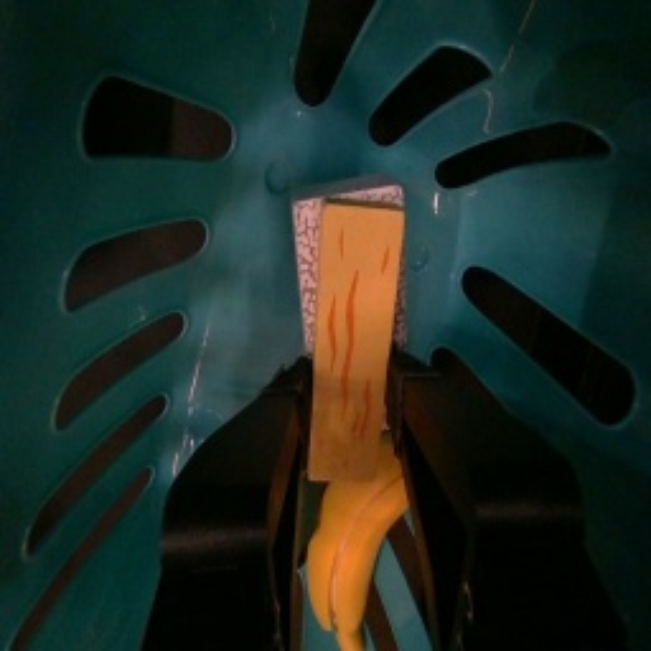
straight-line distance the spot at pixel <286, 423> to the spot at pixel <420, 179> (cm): 10.0
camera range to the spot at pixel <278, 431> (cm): 9.3
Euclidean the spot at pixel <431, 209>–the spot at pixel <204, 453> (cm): 11.9
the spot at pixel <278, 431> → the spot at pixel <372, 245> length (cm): 5.5
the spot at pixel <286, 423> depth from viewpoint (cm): 9.6
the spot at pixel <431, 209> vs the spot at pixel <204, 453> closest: spot at pixel <204, 453>
